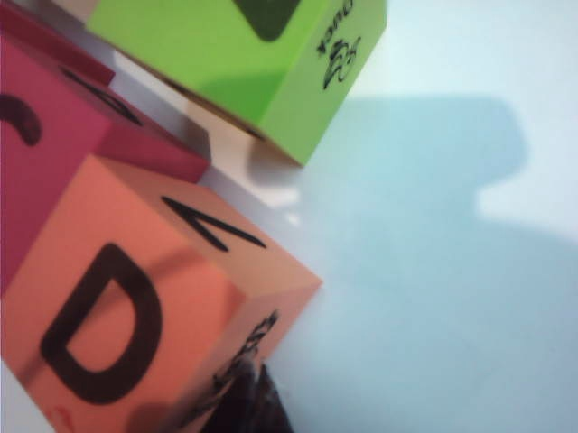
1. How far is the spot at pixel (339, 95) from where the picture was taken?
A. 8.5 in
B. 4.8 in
B
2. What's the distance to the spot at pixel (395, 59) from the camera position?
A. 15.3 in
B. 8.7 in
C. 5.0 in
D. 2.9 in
C
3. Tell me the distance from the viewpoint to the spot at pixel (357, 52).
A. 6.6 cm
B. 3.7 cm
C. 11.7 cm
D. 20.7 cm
C
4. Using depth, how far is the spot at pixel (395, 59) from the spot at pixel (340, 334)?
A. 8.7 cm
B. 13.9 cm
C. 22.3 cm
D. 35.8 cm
A
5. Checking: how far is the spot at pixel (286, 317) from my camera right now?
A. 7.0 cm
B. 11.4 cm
B
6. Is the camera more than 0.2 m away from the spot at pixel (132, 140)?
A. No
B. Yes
A
